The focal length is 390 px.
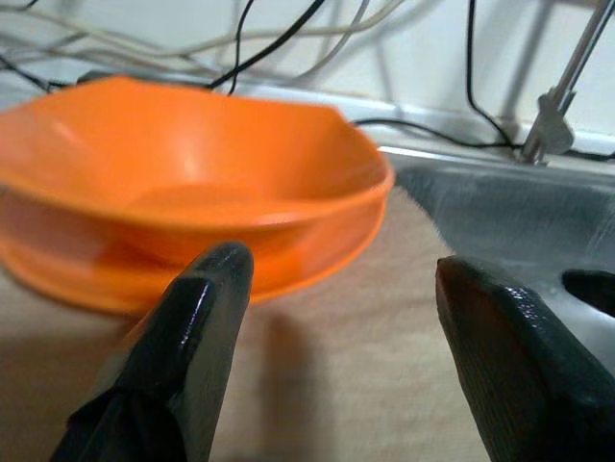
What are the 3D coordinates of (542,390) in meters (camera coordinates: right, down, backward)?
(0.036, 0.024, -0.061)

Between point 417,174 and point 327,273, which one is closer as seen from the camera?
point 327,273

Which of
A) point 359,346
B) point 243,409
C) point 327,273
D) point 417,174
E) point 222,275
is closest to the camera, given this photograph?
point 222,275

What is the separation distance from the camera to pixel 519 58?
48.2 cm

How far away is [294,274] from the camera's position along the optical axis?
185 millimetres

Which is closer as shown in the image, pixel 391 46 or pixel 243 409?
pixel 243 409

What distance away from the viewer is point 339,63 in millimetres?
465

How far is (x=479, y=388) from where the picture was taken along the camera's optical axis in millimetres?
80

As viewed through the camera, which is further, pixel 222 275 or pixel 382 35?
pixel 382 35

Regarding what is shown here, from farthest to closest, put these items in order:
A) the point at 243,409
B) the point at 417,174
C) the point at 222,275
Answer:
the point at 417,174
the point at 243,409
the point at 222,275

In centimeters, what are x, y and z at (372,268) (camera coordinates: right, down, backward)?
(3.2, 1.8, -21.2)

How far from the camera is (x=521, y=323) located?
0.067 metres

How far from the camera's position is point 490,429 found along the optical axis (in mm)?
76

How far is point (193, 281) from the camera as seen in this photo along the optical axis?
0.252 feet

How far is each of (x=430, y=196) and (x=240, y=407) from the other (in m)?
0.365

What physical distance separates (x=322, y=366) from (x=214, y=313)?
0.086m

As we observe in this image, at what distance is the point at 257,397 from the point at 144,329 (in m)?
0.077

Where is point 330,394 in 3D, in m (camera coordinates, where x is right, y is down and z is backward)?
(0.006, 0.057, -0.138)

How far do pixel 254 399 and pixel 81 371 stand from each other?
0.194 feet

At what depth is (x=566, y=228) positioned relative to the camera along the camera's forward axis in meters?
0.493

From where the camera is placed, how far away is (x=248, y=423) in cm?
12.4

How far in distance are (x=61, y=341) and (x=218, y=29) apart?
1.274 ft

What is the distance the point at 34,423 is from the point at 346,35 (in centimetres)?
44.6
